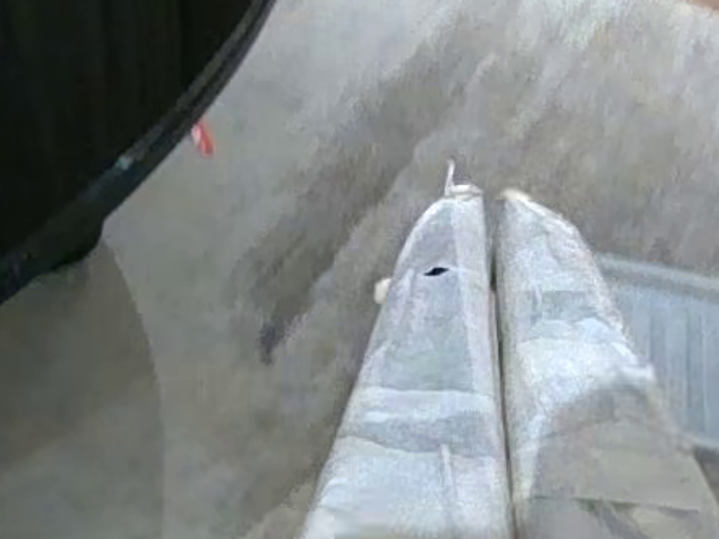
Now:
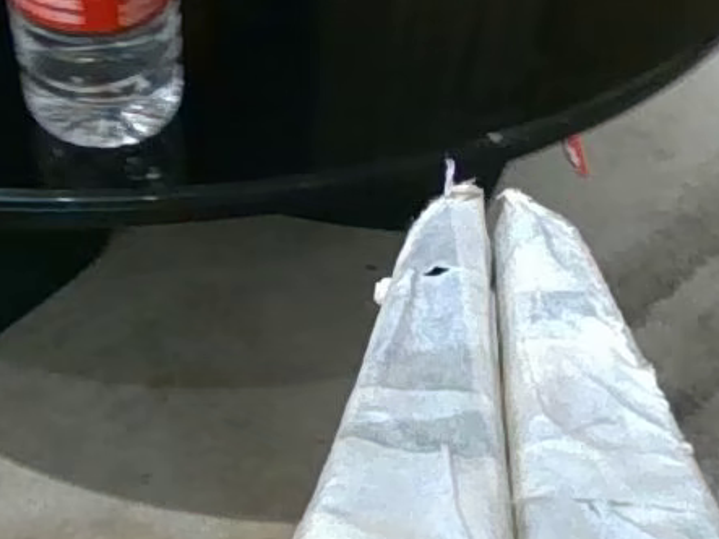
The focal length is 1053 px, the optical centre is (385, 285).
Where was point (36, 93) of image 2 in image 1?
out of view
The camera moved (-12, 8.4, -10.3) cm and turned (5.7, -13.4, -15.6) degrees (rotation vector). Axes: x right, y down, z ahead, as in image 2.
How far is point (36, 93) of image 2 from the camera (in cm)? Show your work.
Same point in image 1: out of view, so can't triangulate
Depth ~ 43.5 cm
